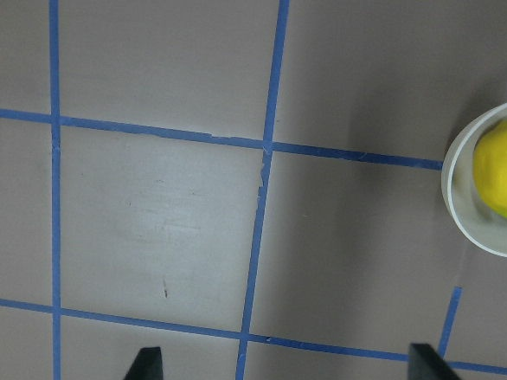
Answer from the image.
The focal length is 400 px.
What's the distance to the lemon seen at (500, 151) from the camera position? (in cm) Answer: 37.8 centimetres
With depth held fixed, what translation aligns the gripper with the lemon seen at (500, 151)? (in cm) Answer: right: 22.1 centimetres / up: 8.6 centimetres
